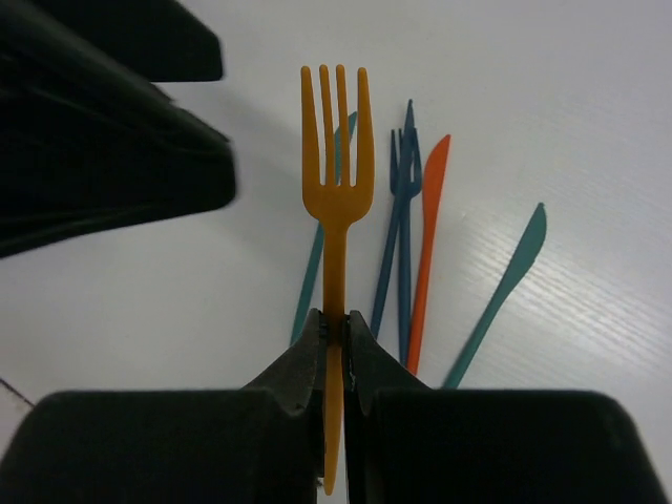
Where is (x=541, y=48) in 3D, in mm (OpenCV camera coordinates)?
(132, -136, 270)

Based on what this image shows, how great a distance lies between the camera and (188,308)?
337 mm

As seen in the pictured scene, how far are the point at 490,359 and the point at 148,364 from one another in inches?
10.81

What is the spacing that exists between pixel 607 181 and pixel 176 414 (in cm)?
29.9

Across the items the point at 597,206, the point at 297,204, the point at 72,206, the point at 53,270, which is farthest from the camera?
the point at 53,270

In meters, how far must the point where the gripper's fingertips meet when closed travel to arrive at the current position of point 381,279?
0.149

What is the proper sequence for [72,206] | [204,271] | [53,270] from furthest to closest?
1. [53,270]
2. [204,271]
3. [72,206]

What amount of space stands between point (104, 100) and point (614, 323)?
0.977ft

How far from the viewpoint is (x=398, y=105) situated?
29.3cm

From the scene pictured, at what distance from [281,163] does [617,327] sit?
0.256 meters

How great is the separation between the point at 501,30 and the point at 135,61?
247mm

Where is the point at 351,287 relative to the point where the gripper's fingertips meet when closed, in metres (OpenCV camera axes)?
(0.009, 0.000, 0.154)

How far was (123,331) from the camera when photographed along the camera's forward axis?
1.160ft

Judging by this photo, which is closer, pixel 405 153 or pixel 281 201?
pixel 405 153

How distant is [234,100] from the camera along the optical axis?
324 mm

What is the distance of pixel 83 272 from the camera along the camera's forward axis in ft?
1.191

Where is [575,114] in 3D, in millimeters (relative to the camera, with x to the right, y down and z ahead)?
(152, -91, 265)

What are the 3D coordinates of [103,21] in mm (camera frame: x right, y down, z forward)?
(-67, -66, 115)

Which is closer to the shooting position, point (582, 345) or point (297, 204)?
point (582, 345)

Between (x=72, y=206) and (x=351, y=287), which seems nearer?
(x=72, y=206)

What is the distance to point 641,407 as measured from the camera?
258 millimetres

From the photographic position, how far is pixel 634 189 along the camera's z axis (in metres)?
0.258

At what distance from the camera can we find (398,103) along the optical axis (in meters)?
0.293

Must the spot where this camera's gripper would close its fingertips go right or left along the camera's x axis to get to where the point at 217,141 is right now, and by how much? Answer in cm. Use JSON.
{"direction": "left", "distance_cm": 2.0}

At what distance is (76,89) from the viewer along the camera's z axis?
0.060 meters

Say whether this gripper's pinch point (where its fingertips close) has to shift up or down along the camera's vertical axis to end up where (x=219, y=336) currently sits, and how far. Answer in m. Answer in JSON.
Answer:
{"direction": "down", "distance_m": 0.042}

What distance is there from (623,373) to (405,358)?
138 millimetres
